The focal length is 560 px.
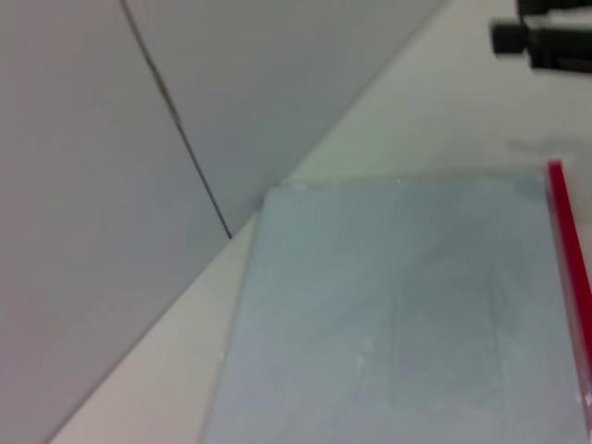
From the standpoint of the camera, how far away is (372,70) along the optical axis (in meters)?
0.597

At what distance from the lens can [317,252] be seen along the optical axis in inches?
17.60

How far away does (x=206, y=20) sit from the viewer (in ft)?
1.303

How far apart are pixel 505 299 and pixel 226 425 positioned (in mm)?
199

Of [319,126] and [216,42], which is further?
[319,126]

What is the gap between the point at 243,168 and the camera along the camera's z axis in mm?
476

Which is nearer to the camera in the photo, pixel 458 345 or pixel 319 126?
pixel 458 345

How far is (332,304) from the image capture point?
0.407 meters

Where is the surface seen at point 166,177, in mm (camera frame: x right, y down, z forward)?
(-90, -34, 411)

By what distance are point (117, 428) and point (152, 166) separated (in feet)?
0.594

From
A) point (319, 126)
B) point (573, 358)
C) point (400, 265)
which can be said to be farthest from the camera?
point (319, 126)

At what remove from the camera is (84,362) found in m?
0.402

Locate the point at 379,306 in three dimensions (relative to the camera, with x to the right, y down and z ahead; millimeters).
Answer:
(63, 58, 394)

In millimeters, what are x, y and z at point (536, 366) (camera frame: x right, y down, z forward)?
(146, 84, 336)

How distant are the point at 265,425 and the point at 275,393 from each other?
0.022m

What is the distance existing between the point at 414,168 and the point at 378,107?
0.109 meters

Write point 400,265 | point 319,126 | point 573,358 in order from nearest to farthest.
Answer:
point 573,358, point 400,265, point 319,126

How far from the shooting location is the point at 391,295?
399 mm

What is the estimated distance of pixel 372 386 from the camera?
35.4cm

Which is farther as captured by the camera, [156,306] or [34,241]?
[156,306]

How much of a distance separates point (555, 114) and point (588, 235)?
0.144 meters

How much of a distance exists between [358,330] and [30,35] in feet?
0.876

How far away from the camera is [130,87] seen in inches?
14.34
